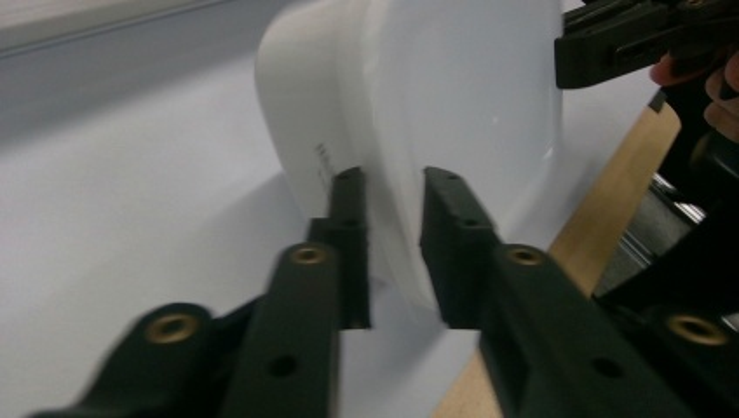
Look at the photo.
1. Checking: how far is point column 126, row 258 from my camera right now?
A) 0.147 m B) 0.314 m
A) 0.147 m
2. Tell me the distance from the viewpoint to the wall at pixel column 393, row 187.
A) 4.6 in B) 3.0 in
A) 4.6 in
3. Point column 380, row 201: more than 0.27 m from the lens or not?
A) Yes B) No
B) No
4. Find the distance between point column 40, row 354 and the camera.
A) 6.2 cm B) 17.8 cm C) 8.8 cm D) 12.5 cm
D) 12.5 cm
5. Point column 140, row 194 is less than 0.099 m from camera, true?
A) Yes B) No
B) No
